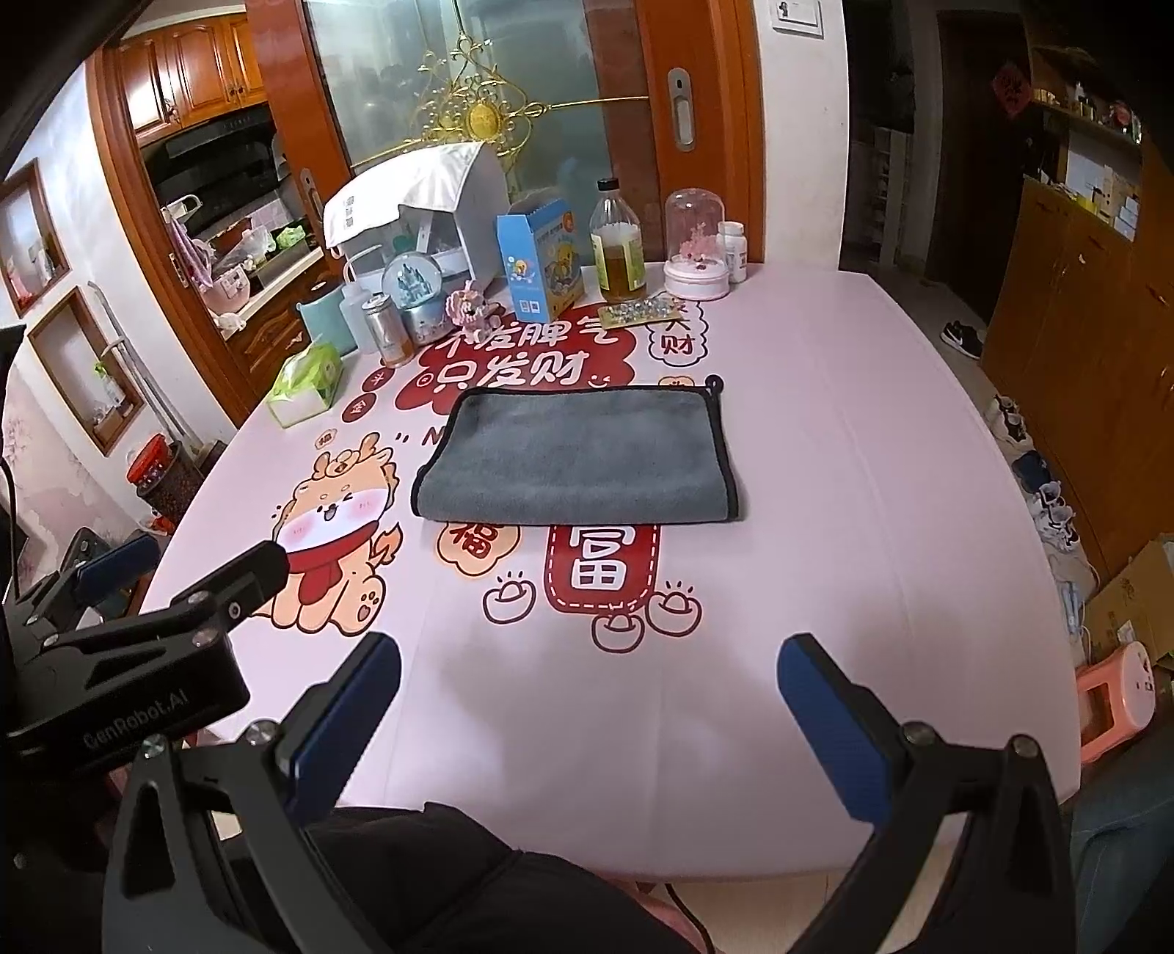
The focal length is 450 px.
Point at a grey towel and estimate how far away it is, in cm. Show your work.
Position in the image: (613, 455)
Edge pixels: (427, 464), (725, 448)
Apparent size = sqrt((725 - 427)^2 + (464 - 448)^2) = 298 px
Actual size: about 29.8 cm
Distance = focal length * actual size / apparent size = 450 * 29.8 / 298 = 45.0 cm
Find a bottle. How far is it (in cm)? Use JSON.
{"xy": [617, 243], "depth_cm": 56.6}
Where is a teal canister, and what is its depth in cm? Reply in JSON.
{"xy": [320, 310], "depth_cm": 62.6}
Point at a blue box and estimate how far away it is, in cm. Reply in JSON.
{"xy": [536, 240], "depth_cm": 53.3}
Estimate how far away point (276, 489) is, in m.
0.502
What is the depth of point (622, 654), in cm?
31.7
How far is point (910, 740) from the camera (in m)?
0.063
